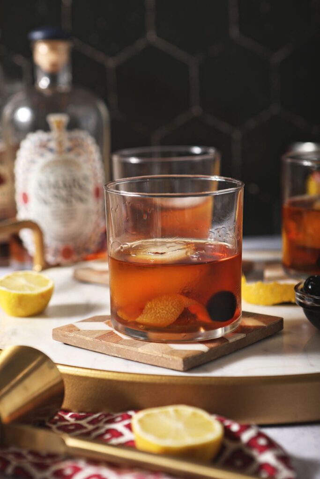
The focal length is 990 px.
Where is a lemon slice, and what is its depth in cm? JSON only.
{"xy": [177, 431], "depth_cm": 50.7}
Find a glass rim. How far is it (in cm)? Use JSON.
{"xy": [174, 195], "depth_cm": 57.3}
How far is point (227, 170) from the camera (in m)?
1.127
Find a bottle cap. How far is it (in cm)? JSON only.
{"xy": [48, 34], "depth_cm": 86.4}
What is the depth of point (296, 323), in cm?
65.3
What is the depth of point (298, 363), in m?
0.582
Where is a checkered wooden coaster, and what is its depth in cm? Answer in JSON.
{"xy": [165, 352], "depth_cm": 57.1}
